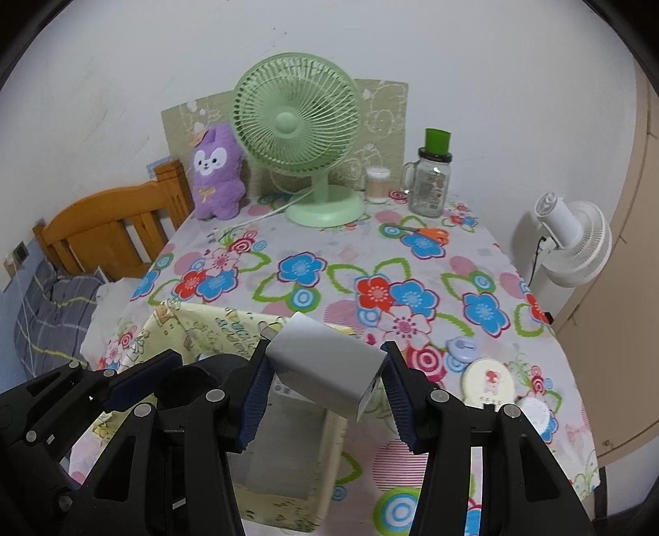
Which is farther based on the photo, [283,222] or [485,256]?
[283,222]

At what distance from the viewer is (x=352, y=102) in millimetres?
300

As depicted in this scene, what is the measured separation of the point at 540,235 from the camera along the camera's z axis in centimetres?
68.1

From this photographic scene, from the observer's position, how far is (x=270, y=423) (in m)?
0.222

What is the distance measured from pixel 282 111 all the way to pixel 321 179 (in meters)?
0.195

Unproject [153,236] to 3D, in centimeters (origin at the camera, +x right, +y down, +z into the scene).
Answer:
(-54.3, -14.4, 64.7)

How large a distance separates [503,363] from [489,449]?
0.265 metres

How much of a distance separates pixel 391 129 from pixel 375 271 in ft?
1.219

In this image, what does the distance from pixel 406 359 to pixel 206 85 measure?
26.70 inches

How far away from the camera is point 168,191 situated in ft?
1.780

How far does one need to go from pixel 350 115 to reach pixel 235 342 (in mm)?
337

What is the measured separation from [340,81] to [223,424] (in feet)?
1.287

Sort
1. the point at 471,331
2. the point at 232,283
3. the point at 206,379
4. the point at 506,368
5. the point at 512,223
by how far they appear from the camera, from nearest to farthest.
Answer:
the point at 206,379 → the point at 506,368 → the point at 471,331 → the point at 232,283 → the point at 512,223

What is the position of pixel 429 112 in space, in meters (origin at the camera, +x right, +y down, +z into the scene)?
(0.244, -0.405, 0.469)

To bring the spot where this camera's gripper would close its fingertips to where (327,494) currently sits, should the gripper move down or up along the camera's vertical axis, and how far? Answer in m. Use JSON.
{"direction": "down", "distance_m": 0.089}

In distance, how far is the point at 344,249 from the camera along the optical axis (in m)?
0.434

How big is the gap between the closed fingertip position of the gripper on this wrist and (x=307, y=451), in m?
0.144

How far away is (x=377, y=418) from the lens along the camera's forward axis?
230 mm

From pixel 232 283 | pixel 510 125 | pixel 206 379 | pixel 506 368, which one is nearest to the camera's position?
pixel 206 379

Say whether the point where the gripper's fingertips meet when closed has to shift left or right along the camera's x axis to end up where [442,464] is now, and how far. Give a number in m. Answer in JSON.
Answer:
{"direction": "right", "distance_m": 0.028}

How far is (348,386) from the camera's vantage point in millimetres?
89

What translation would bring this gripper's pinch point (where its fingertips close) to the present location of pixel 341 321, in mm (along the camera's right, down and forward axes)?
(17, 14, 195)

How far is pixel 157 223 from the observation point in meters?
0.636

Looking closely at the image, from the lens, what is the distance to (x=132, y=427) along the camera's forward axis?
5.2 centimetres

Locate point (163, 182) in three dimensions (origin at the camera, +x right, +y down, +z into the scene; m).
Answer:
(-0.427, -0.259, 0.524)

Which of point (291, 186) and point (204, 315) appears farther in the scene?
point (291, 186)

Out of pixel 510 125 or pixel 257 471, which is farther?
pixel 510 125
